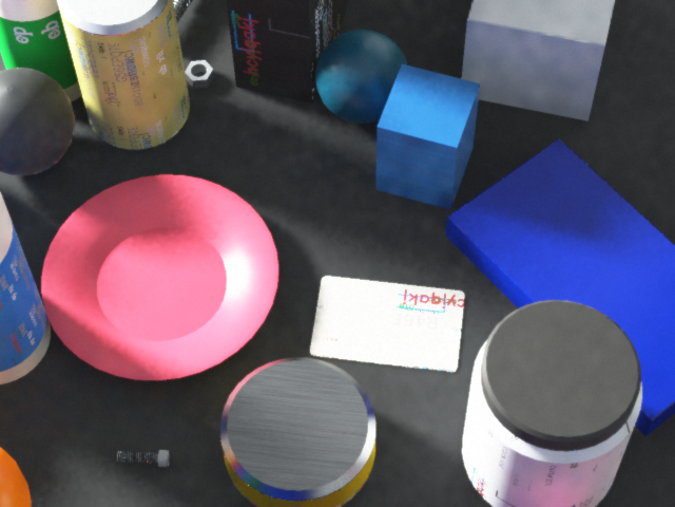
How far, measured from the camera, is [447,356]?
85.8cm

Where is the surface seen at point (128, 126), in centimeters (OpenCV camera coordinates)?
(-13.0, -7.9, 91.0)

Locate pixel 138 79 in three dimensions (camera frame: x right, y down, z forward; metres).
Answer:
(-0.118, -0.103, 0.873)

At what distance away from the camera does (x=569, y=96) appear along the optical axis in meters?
0.927

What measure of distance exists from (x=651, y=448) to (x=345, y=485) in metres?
0.177

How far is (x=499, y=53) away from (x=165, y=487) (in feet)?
1.091

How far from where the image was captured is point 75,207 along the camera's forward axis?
915 mm

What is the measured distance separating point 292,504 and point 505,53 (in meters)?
0.311

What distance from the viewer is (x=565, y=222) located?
0.878 meters

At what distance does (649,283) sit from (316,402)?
208 mm

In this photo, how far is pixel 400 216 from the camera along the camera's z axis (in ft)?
2.983

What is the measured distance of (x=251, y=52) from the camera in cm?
92.5

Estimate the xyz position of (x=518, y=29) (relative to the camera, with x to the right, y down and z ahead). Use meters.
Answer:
(0.108, -0.134, 0.886)

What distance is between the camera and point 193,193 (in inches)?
35.58

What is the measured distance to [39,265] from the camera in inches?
35.20

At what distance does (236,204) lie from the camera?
89.7 centimetres
